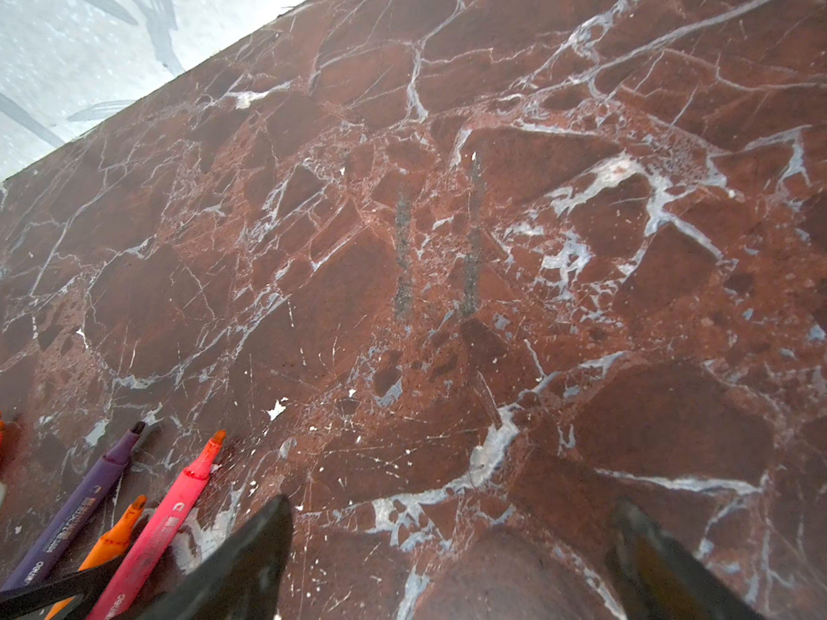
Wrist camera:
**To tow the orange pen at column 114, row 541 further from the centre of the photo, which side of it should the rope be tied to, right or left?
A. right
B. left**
B.

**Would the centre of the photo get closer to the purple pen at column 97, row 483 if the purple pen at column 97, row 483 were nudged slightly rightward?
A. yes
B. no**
A.

